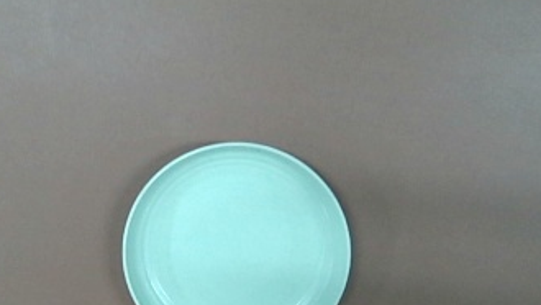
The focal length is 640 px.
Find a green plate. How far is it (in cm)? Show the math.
Position in the image: (236, 251)
Edges: (122, 253), (351, 253)
Span in the image = 351 - 122 = 229 px
True span ≈ 20.0 cm
Distance = focal length · true span / span in the image = 640 · 20.0 / 229 = 55.9 cm
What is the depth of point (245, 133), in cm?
56.0
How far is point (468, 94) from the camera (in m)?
0.545
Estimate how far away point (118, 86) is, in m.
0.558
